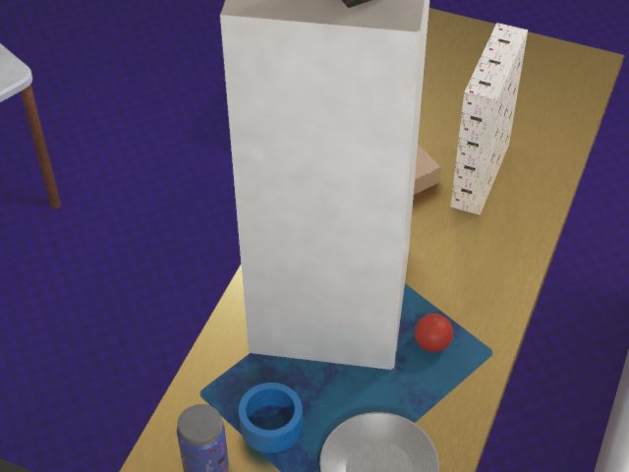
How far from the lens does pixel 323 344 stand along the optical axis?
74.08 inches

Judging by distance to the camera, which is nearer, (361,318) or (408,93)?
(408,93)

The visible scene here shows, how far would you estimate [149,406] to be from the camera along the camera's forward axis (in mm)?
2719

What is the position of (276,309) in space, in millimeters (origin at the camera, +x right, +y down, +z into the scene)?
(-60, 115, 1830)

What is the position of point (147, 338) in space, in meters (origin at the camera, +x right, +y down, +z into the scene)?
(-0.408, 0.251, 2.848)

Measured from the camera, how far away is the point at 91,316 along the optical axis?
2896 millimetres

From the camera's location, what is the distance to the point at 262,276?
177.4 cm

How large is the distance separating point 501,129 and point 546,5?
1760 millimetres

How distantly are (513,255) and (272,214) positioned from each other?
58.1cm

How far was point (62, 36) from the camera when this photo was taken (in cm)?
361.8

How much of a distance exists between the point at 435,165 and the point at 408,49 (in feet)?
2.519

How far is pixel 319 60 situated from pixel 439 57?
1.032 meters

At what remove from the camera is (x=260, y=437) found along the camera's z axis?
5.816 ft

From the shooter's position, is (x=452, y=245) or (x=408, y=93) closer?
(x=408, y=93)

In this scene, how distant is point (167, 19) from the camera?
12.049ft

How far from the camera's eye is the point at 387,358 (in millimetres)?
1884
